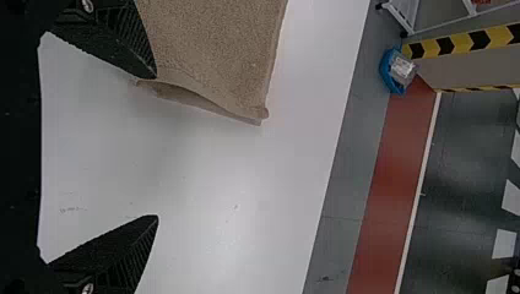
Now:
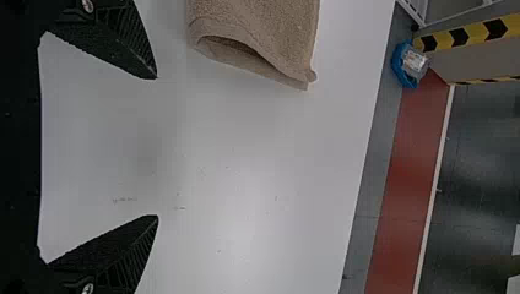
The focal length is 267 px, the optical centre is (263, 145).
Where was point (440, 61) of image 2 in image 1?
[427, 69]
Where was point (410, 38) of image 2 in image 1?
[398, 45]
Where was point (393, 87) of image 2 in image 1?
[380, 92]
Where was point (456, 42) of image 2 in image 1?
[443, 50]
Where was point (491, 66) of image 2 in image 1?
[475, 75]
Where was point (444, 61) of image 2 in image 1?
[431, 69]
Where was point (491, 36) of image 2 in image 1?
[475, 46]
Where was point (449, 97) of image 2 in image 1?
[435, 103]
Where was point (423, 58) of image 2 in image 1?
[410, 65]
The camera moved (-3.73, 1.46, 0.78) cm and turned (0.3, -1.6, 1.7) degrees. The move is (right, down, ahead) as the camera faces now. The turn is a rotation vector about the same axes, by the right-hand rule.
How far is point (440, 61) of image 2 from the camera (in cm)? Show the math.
In image 1: (427, 69)
Lens distortion: small
Without the rotation = (427, 69) rotated by (-0.3, 1.6, -1.7) degrees = (435, 64)
Shift in x = 435 - 440 = -5 px, too small to triangulate
Depth ≈ 214.8 cm
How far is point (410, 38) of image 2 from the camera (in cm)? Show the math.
In image 1: (398, 45)
Lens distortion: small
Without the rotation = (398, 45) rotated by (-0.3, 1.6, -1.7) degrees = (404, 41)
Shift in x = 404 - 410 = -6 px, too small to triangulate
Depth ≈ 203.5 cm
